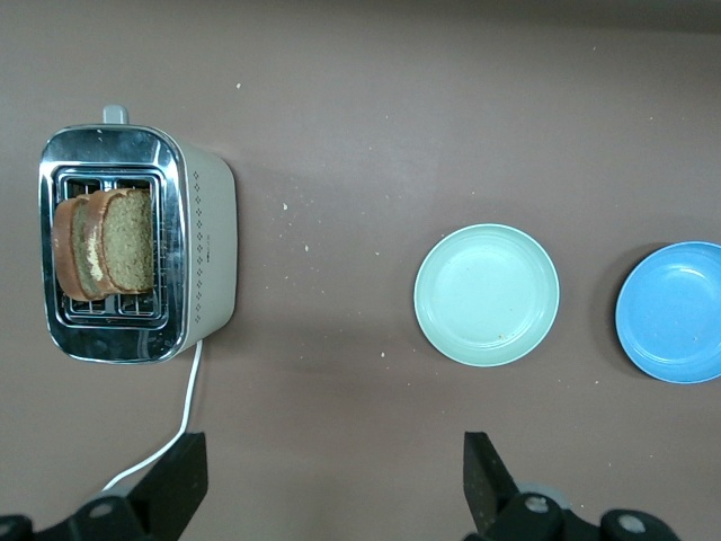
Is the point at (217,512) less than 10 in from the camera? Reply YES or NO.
NO.
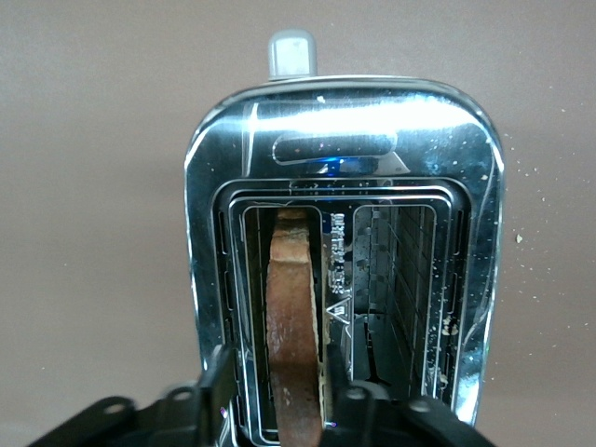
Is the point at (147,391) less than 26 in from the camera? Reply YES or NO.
YES.
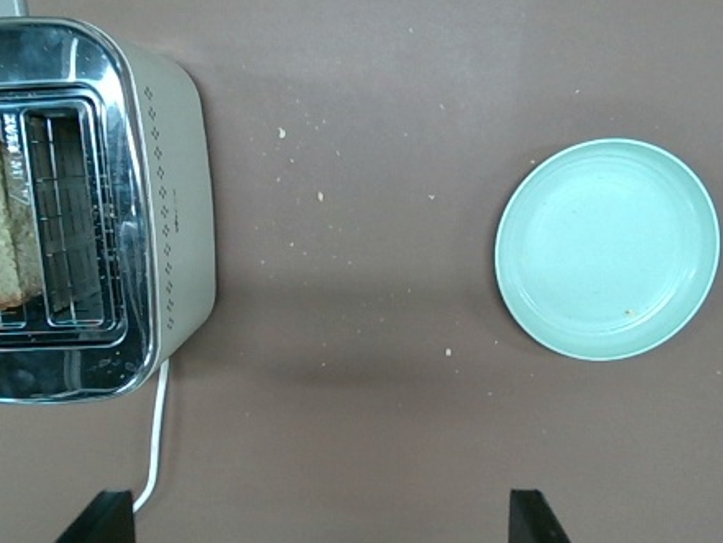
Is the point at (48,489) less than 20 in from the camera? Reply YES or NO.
NO.
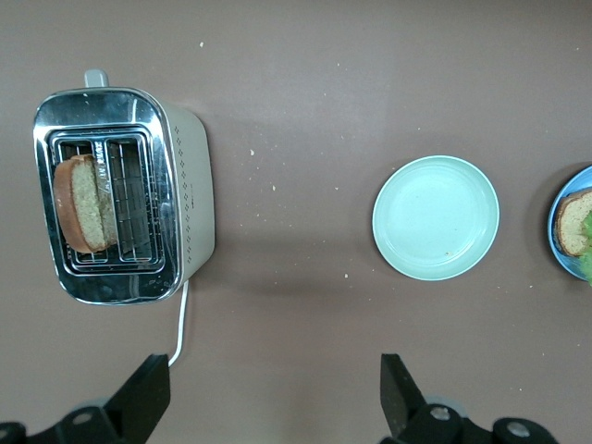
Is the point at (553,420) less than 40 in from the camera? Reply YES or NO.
YES.
